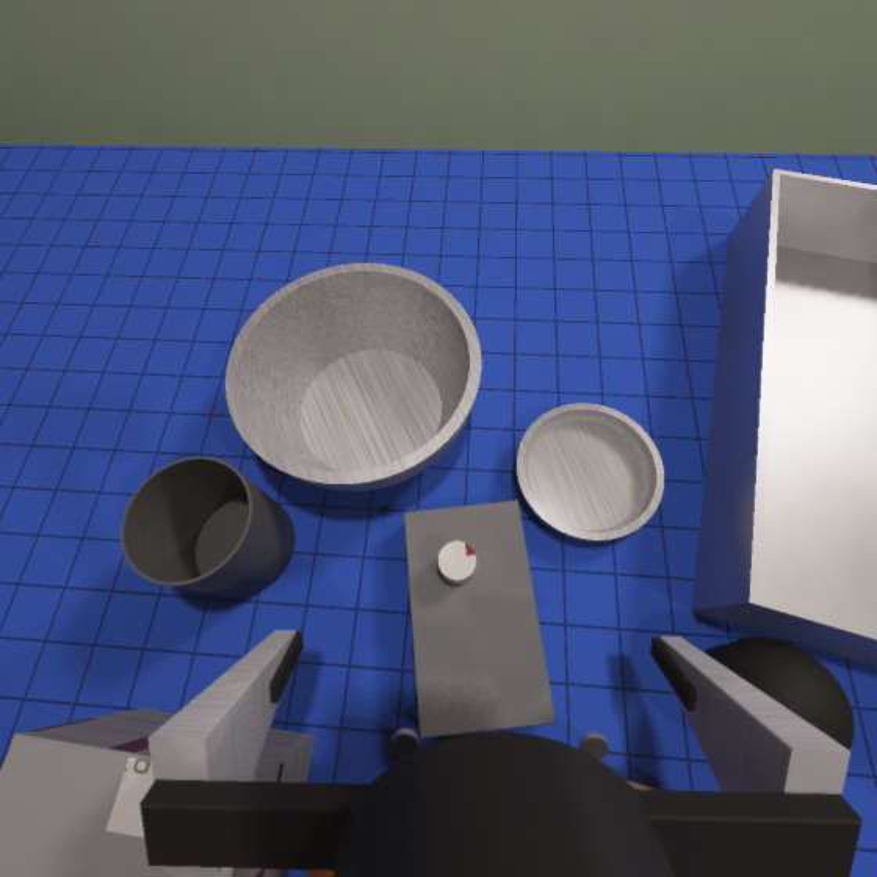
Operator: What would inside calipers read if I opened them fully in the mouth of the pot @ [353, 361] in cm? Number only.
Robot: 9.7
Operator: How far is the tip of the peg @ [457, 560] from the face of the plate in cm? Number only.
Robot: 1.3
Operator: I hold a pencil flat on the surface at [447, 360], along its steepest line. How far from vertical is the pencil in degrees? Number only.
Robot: 20
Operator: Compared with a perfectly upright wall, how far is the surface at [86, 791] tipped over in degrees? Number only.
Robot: 90
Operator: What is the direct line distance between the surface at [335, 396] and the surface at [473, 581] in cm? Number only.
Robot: 11.5
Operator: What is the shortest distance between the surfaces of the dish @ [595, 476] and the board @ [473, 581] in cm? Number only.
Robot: 0.5
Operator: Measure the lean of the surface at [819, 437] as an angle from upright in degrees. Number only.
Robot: 90
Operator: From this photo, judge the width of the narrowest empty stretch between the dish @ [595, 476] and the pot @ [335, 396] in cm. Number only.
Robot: 2.8
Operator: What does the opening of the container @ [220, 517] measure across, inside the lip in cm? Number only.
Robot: 4.4
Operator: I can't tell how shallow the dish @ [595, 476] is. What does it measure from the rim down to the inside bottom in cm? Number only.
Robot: 1.0
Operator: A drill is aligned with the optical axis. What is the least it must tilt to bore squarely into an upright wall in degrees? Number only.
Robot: 67
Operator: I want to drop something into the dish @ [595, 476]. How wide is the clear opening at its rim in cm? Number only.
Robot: 5.8
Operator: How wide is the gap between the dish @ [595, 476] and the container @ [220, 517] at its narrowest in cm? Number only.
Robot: 10.3
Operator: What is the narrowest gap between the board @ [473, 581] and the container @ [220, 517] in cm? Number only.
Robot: 5.1
